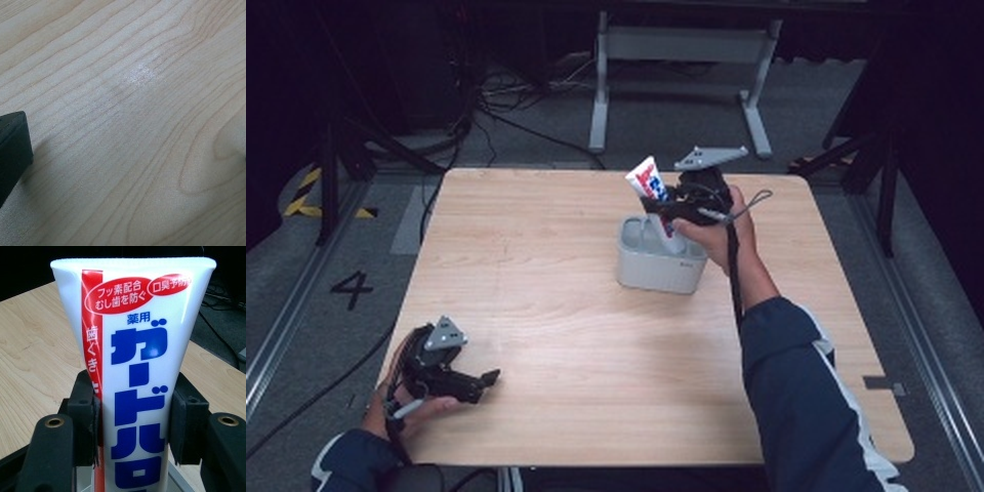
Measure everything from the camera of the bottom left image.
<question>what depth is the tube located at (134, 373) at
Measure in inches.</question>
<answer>3.0</answer>
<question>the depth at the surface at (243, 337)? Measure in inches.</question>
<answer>56.8</answer>
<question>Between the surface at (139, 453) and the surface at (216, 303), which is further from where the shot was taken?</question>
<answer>surface at (216, 303)</answer>
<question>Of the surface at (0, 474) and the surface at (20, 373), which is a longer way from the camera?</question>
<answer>surface at (20, 373)</answer>
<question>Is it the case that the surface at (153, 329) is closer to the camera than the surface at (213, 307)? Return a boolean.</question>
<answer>true</answer>
